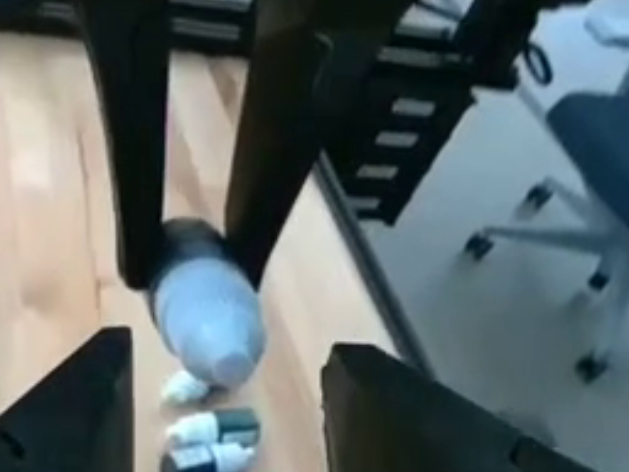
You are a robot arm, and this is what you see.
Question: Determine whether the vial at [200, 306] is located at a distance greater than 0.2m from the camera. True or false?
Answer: false

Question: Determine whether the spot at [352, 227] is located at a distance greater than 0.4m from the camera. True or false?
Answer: true

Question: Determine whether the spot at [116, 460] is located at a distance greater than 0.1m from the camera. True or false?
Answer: false

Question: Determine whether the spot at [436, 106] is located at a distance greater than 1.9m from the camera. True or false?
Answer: false

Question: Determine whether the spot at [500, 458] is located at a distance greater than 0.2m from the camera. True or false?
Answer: false

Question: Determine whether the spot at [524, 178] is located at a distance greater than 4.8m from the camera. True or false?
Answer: false

